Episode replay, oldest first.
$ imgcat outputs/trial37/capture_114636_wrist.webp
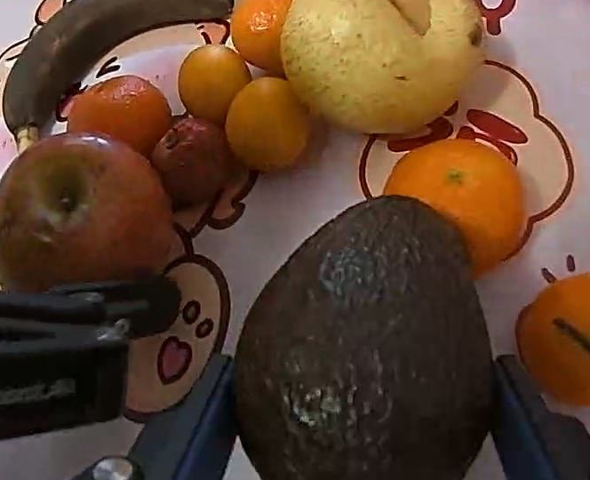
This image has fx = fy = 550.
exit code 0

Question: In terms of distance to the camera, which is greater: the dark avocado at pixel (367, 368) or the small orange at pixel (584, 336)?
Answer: the small orange

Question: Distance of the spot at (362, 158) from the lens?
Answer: 204 mm

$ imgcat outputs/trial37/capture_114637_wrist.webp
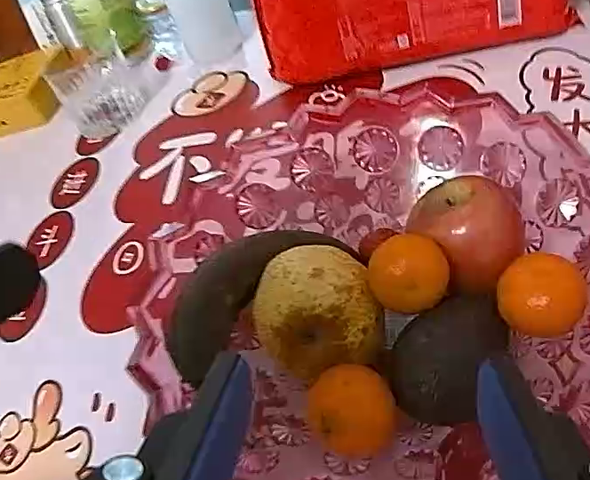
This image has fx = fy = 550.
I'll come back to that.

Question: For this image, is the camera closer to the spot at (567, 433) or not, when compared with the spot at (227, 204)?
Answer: yes

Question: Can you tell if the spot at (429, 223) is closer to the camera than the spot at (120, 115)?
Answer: yes

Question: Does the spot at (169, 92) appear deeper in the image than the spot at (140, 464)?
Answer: yes

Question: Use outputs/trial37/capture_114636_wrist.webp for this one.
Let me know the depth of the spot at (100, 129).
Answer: 201 mm

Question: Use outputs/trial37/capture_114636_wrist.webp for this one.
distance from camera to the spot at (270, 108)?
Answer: 190 mm

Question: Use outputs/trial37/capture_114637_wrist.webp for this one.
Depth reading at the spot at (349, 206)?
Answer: 353 mm

